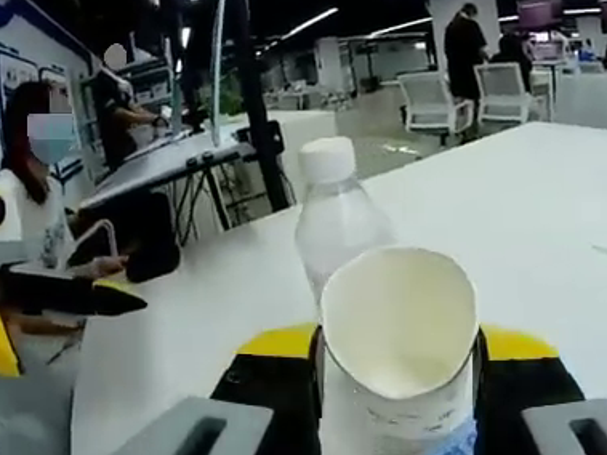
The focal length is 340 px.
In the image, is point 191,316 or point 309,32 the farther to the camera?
point 309,32

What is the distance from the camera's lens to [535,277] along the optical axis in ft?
0.896

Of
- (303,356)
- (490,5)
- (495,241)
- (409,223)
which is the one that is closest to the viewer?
(303,356)

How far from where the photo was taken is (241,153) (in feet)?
1.599

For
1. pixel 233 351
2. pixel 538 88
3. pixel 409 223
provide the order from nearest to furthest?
pixel 233 351
pixel 409 223
pixel 538 88

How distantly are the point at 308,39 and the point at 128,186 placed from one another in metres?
5.077

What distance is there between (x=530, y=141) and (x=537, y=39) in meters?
2.935

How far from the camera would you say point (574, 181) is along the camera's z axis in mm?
415

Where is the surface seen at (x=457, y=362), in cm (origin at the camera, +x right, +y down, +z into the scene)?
(4.7, 4.6, 9.6)

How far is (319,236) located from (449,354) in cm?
10.5

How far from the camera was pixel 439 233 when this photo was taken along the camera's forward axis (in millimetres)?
408

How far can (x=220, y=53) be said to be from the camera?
410 mm

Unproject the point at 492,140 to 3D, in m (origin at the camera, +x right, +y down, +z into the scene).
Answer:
(0.468, -0.215, 0.727)

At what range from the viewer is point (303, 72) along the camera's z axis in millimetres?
4869

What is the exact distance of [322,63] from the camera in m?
4.734

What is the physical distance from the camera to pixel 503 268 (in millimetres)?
304

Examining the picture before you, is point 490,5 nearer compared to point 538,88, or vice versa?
point 538,88

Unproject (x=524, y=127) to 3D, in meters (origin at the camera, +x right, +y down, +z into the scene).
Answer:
(0.630, -0.283, 0.790)

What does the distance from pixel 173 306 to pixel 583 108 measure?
43.97 inches

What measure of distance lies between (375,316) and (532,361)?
0.195 ft

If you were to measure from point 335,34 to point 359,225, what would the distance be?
17.715ft

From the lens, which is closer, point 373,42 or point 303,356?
point 303,356

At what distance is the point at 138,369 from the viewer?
304 mm
